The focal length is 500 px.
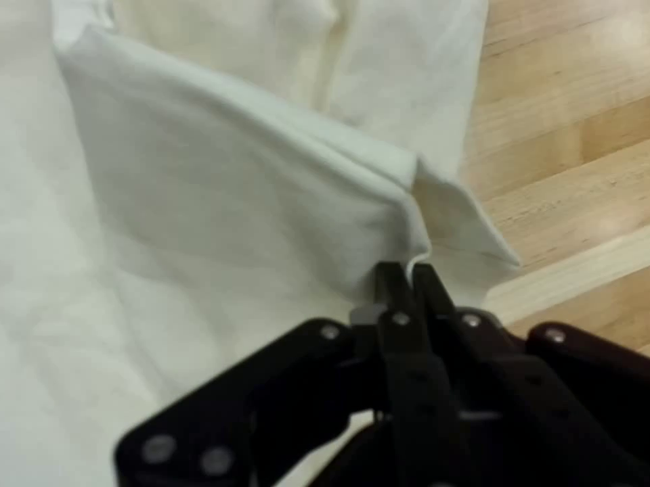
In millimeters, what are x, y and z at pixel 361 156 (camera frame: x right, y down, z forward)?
(13, -30, 173)

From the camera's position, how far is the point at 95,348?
0.248 m

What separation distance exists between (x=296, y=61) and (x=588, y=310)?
23.6 centimetres

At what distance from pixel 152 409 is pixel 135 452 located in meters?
0.192

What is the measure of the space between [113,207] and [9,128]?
0.060 metres

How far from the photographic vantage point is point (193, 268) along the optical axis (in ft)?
0.806

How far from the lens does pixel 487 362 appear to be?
4.07 inches

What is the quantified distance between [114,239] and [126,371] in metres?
0.068

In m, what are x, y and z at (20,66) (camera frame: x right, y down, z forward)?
(-0.142, -0.083, 0.231)

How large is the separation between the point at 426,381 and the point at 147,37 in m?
0.221

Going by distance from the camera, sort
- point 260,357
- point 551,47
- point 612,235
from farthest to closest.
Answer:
point 612,235 > point 551,47 > point 260,357

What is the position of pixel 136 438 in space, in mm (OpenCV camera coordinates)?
(-32, 33, 84)

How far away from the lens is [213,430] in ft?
0.284

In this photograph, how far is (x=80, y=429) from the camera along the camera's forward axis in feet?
0.813

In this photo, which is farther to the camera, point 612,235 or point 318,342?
point 612,235

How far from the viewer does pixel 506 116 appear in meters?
0.286

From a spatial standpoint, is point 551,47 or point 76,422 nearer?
point 76,422

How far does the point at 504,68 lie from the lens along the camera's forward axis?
0.282m

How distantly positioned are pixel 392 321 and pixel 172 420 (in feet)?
0.193

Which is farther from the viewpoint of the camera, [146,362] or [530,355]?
[146,362]

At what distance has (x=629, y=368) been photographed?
0.352 feet

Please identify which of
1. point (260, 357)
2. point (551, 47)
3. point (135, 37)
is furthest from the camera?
point (551, 47)

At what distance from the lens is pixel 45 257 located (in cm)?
24.1
